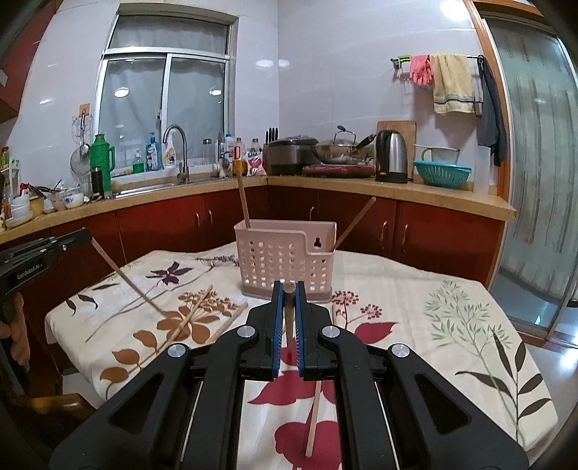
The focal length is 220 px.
The depth of the table seen at (452, 325) is 30.0 centimeters.
From the viewpoint, the surface at (308, 188) is farther than the surface at (431, 395) by approximately 93.6 centimeters.
Comparing the pink perforated utensil holder seen at (285, 265) and the surface at (150, 133), the smaller distance from the camera belongs to the pink perforated utensil holder seen at (285, 265).
The surface at (196, 123) lies at roughly 149.0 centimeters from the camera.
The 3D distance between the table seen at (452, 325) and the pink perforated utensil holder seen at (285, 265) comes to 33.7 centimeters.
